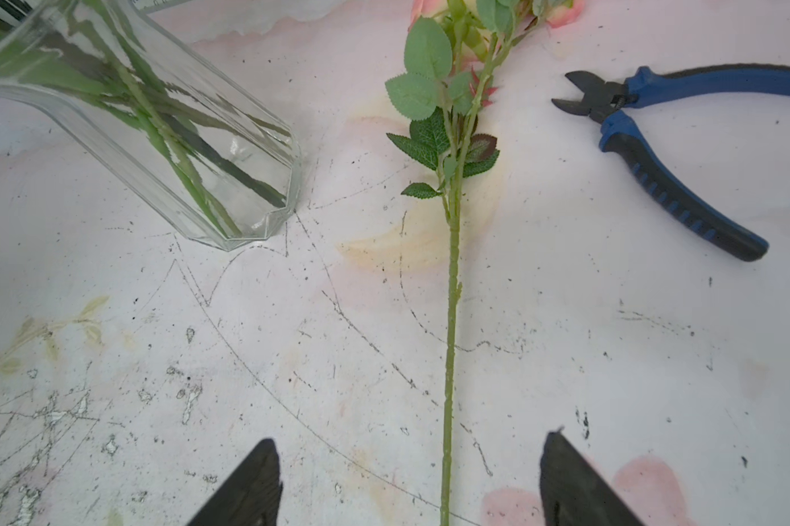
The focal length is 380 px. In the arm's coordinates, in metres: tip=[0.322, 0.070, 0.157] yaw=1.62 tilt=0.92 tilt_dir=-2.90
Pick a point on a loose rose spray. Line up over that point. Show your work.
Loose rose spray: at (449, 350)
Going straight down, the gripper lands at: (464, 443)
Error right in the image ≈ -0.004 m
Error up in the image ≈ 0.046 m
Image right, in the arm's axes = (cos(yaw), sin(yaw)) = (cos(1.62), sin(1.62)) = (-0.049, 0.999)
Image up, in the arm's axes = (-sin(yaw), cos(yaw)) = (-0.999, -0.049)
Move = error right × image right + error up × image up = -0.004 × (-0.049, 0.999) + 0.046 × (-0.999, -0.049) = (-0.046, -0.006) m
New position = tip + move = (0.322, 0.070) + (-0.046, -0.006) = (0.276, 0.064) m
Distance to move = √((-0.046)² + (-0.006)²) = 0.046 m
Lined up already (within 0.02 m)? 0.046 ≥ 0.02, so no
